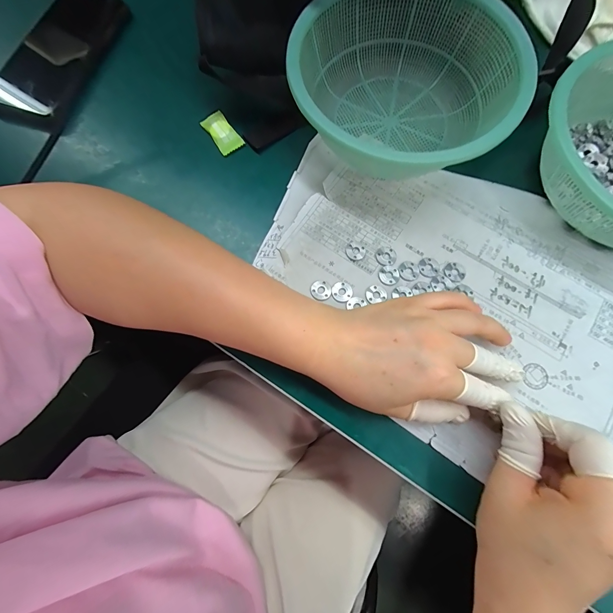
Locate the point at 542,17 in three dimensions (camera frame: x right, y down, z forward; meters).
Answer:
(0.252, -0.309, 0.325)

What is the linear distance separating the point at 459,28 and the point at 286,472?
54.2 cm

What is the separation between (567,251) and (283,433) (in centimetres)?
36.9

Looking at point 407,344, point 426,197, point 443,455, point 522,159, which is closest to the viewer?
point 407,344

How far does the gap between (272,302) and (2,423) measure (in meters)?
0.18

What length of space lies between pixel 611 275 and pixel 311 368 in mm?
264

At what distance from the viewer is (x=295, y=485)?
0.41 m

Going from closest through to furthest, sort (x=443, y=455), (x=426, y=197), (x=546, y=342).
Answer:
1. (x=443, y=455)
2. (x=546, y=342)
3. (x=426, y=197)

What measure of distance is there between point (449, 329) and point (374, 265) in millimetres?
86

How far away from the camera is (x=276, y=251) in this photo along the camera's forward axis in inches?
10.33

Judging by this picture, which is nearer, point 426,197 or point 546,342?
point 546,342

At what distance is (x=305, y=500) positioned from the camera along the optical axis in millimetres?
393

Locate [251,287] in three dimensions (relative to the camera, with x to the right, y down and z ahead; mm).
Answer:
(-37, -13, 205)

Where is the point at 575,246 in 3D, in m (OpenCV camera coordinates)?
(0.230, -0.051, 0.260)

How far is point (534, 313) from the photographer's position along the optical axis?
9.66 inches

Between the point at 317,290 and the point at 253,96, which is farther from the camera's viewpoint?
the point at 253,96

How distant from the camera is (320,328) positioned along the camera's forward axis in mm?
199

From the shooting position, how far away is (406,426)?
0.731 ft

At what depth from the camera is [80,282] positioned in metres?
0.19

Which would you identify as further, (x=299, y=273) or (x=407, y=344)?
(x=299, y=273)

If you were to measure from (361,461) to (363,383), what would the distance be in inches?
10.78

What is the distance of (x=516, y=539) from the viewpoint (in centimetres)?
16.2

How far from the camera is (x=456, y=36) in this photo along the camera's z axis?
0.906 ft
